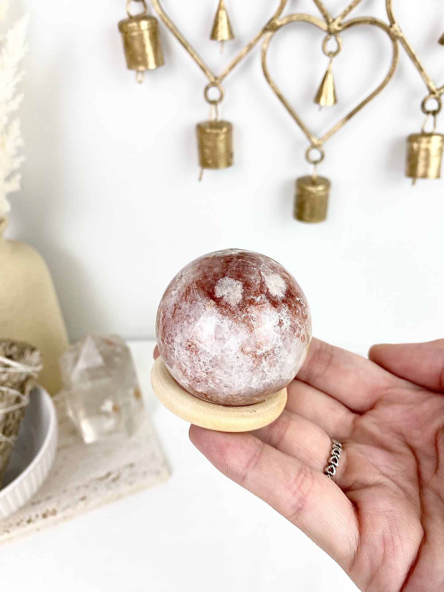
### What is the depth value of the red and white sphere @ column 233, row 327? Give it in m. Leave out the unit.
0.245

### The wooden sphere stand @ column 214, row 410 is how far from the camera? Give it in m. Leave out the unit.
0.261

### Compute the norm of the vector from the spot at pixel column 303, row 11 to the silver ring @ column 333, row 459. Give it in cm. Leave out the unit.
20.5

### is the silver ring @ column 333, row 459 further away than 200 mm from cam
yes

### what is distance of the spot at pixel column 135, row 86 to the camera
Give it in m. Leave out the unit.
0.328

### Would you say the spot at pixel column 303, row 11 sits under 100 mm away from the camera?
no

